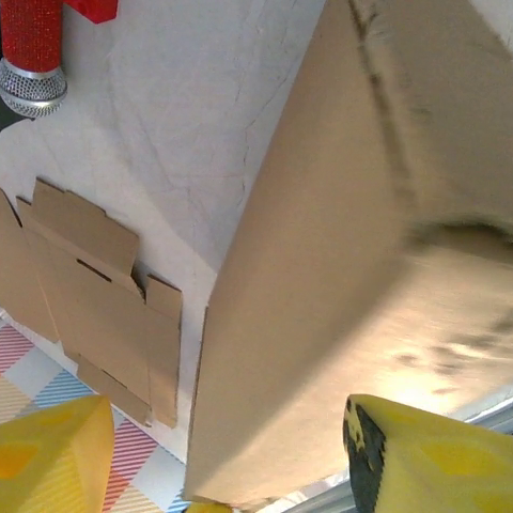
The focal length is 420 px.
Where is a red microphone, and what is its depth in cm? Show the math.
Location: (29, 75)
Edge pixels: (2, 59), (60, 59)
Size in the image = 60 - 2 = 58 px
Physical size ≈ 4.0 cm
Distance = focal length * physical size / size in the image = 420 * 4.0 / 58 = 29.0 cm
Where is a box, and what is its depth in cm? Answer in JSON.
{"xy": [56, 262], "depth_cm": 56.0}
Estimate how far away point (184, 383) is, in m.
0.57
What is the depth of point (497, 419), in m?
0.31
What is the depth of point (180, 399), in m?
0.62
